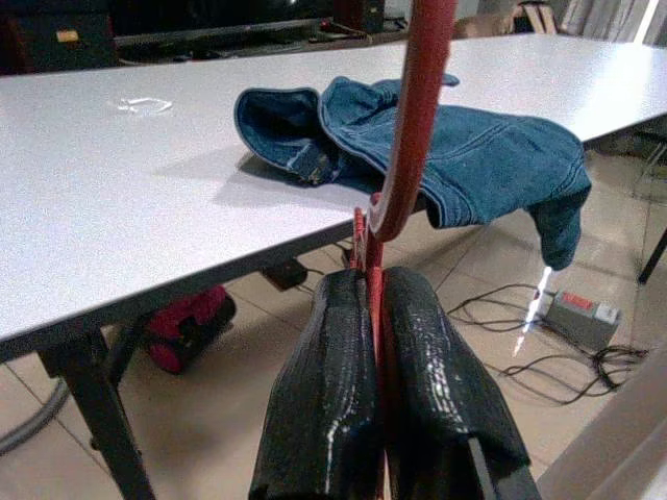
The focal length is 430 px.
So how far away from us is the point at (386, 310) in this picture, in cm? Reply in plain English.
Measured from the camera, the point at (386, 310) is 7.7 cm away.
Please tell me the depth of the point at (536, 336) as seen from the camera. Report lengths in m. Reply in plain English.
Along the camera's viewing axis, the point at (536, 336) is 1.107 m out.
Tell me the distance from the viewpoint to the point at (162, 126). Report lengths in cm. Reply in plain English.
Along the camera's viewing axis, the point at (162, 126) is 49.6 cm out.
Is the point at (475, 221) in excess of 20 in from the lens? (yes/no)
no
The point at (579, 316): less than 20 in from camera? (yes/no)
no
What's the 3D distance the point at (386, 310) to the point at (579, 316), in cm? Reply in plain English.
Straight-line distance, the point at (386, 310) to the point at (579, 316): 115.4 cm.
